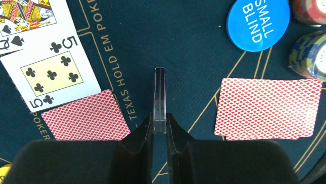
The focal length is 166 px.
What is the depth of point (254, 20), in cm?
13.7
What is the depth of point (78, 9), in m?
0.147
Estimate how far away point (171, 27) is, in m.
0.148
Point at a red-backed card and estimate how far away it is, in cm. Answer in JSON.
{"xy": [86, 120], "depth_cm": 18.2}
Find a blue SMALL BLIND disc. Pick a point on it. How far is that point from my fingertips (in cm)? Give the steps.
Where the fingertips would meet: at (161, 114), depth ≈ 14.9 cm
Blue SMALL BLIND disc: at (258, 21), depth ≈ 13.7 cm
Ahead = object depth − fingertip depth = 13.7 − 14.9 = -1.2 cm
Right of the fingertips ≈ 8.2 cm
Down from the fingertips ≈ -7.9 cm
Straight-line distance = √(ahead² + right² + down²) = √((-1.2)² + 8.2² + (-7.9)²) = 11.4 cm
